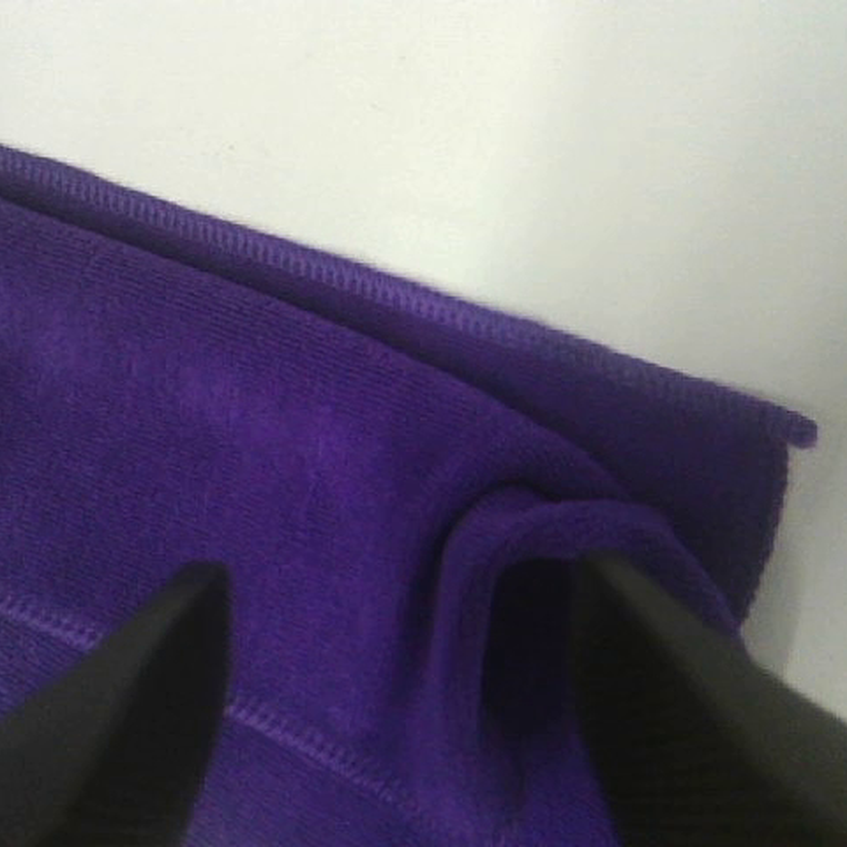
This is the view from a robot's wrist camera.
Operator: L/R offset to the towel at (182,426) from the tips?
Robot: About 4.5 cm left, I think.
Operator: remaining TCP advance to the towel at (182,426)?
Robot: Still 8.0 cm.
